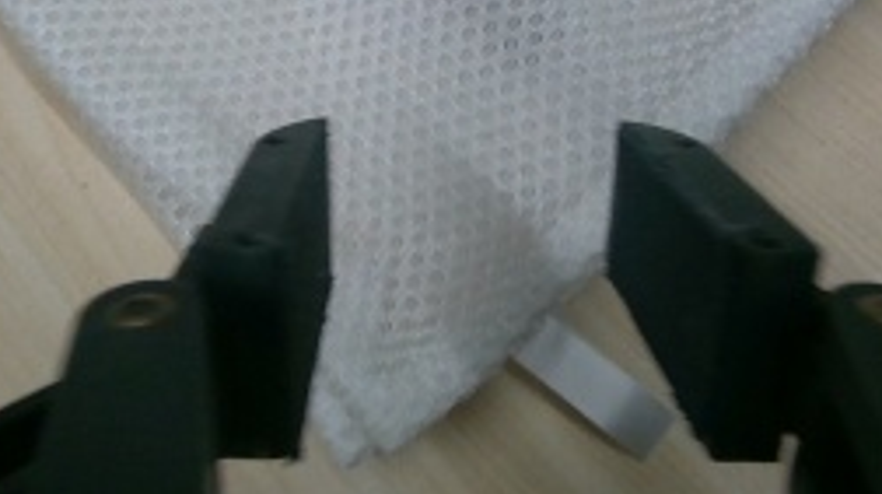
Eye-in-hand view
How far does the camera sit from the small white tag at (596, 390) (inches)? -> About 5.4 in.
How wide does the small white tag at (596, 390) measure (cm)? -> About 1.0 cm.
